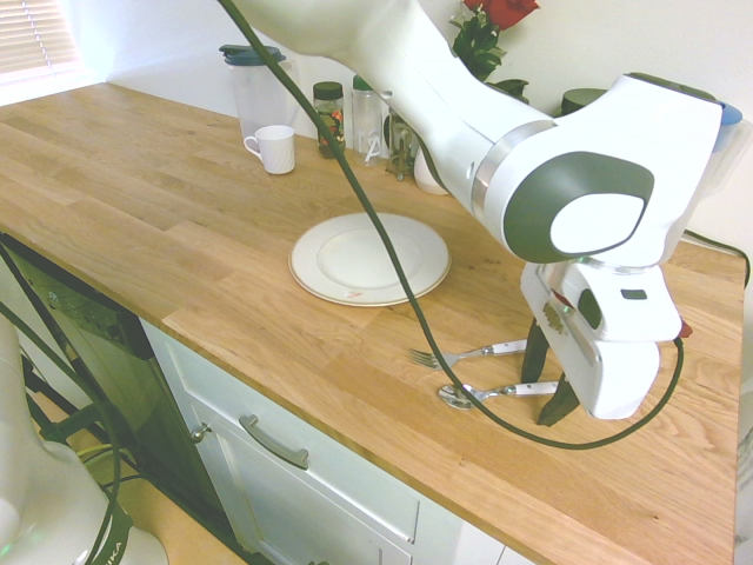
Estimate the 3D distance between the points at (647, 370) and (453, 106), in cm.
25.8
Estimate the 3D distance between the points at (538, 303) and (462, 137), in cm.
21.7
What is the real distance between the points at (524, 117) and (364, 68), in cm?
12.1
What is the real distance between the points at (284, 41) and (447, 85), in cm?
16.8
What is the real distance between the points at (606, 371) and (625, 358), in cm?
1.7
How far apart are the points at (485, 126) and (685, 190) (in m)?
0.149
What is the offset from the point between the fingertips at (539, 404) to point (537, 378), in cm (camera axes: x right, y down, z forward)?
0.3, -2.6, 1.7
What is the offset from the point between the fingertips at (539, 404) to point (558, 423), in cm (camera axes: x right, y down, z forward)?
0.5, 0.9, -4.1
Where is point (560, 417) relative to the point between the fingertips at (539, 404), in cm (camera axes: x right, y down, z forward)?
0.4, 0.0, -5.1
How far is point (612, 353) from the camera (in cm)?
36.2
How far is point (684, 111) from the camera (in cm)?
30.2
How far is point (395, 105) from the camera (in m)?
0.354
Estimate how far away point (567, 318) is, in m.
0.440
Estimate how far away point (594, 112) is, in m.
0.315
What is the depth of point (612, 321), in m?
0.352
